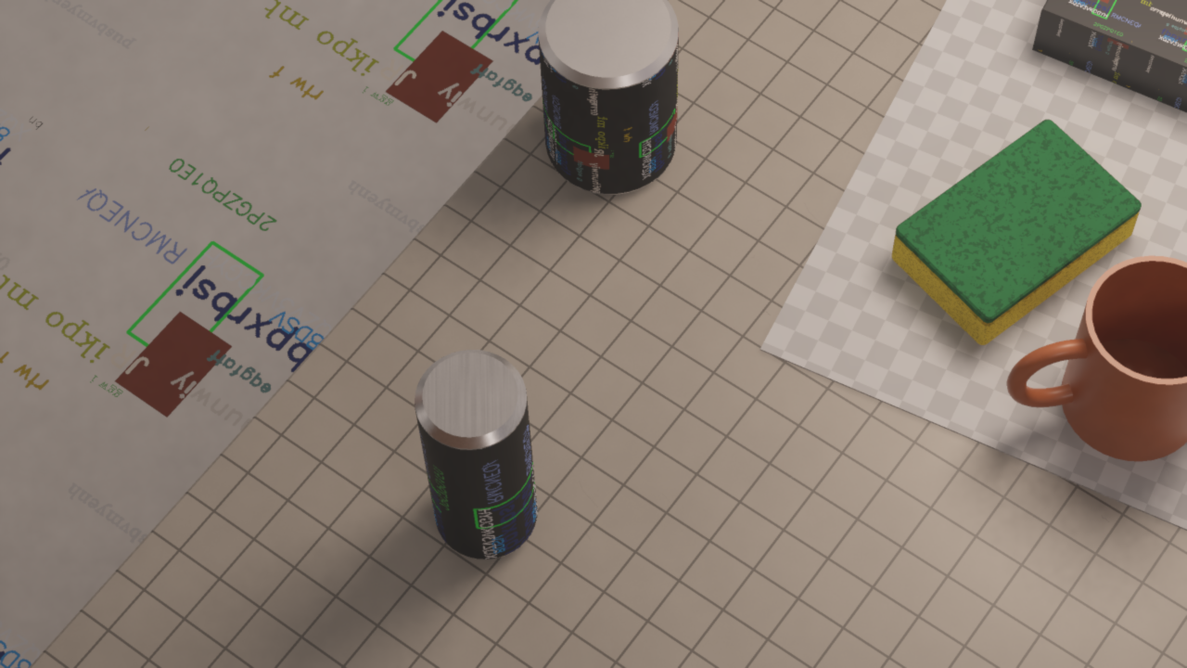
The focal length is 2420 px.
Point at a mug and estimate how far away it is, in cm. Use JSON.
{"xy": [1138, 340], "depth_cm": 129.0}
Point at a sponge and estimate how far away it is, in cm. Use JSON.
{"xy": [1014, 231], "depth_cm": 129.4}
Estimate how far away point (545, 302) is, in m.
1.31
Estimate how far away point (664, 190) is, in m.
1.35
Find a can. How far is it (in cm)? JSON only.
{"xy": [478, 453], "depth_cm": 113.1}
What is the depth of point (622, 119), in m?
1.28
